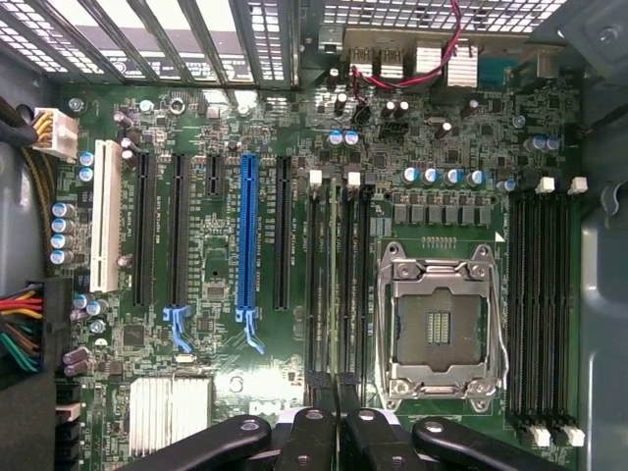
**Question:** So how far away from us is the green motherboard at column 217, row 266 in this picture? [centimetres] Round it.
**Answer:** Approximately 23 centimetres.

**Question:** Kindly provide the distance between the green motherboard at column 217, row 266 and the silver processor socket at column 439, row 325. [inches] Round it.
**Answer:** Approximately 5 inches.

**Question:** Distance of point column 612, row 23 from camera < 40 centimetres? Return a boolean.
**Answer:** True

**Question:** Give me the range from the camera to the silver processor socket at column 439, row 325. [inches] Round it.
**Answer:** Estimated at 9 inches.

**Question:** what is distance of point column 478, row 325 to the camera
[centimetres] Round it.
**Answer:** It's 24 centimetres away.

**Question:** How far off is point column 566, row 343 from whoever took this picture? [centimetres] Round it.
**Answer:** 24 centimetres from the camera.

